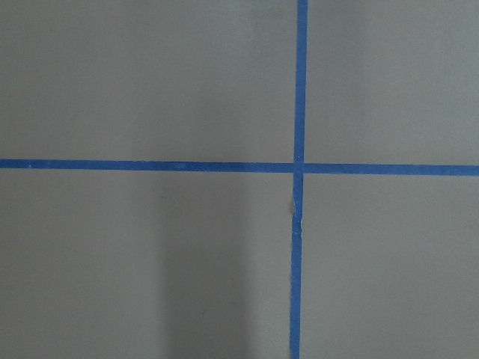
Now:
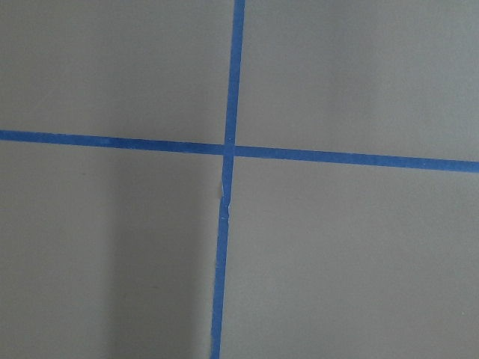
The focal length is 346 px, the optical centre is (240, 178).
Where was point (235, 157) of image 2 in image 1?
[304, 174]
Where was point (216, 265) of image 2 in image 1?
[291, 279]
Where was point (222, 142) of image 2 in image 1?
[292, 160]
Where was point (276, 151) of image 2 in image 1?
[344, 166]
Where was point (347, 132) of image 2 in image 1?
[413, 145]
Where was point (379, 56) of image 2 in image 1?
[439, 71]
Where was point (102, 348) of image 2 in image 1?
out of view
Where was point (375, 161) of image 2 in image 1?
[442, 171]
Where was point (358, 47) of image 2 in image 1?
[417, 64]
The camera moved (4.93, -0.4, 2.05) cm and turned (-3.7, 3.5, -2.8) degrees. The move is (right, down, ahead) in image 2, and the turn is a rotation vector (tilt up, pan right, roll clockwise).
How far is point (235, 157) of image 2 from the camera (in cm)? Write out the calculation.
Same point in image 1: (304, 174)
Lens distortion: small
With the camera's turn undone = (304, 174) rotated by (3.7, -3.5, 2.8) degrees = (283, 154)
Disparity in x = 283 - 235 = 48 px
Pixels from centre = 283 - 240 = 43 px
Depth = (focal length × move right - pixels from centre × move ahead) / disparity = (346 × 4.93 - 43 × 2.05) / 48 = (1705.78 - 88.15) / 48 = 1617.63 / 48 = 33.7 cm
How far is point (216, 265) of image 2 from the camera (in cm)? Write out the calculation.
Same point in image 1: (291, 279)
Lens distortion: small
With the camera's turn undone = (291, 279) rotated by (3.7, -3.5, 2.8) degrees = (265, 256)
Disparity in x = 265 - 216 = 49 px
Pixels from centre = 265 - 240 = 25 px
Depth = (focal length × move right - pixels from centre × move ahead) / disparity = (346 × 4.93 - 25 × 2.05) / 49 = (1705.78 - 51.25) / 49 = 1654.53 / 49 = 33.8 cm
